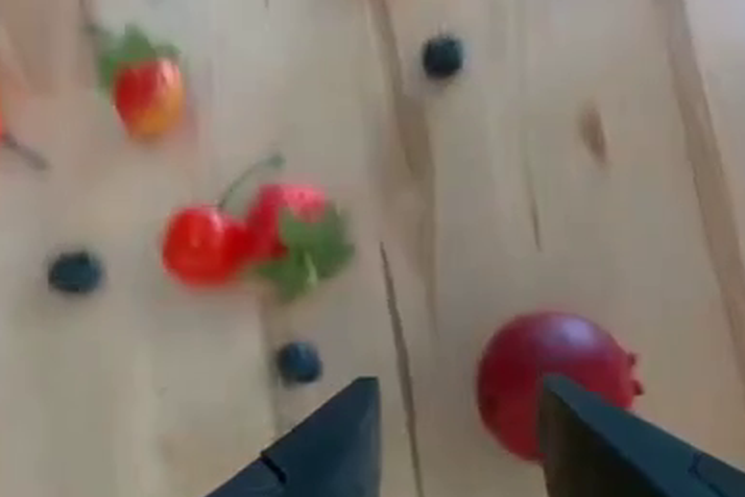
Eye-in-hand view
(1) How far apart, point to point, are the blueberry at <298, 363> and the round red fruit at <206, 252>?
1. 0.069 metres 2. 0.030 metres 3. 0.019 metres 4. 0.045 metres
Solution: 4
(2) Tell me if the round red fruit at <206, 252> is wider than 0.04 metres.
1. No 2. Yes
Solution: 1
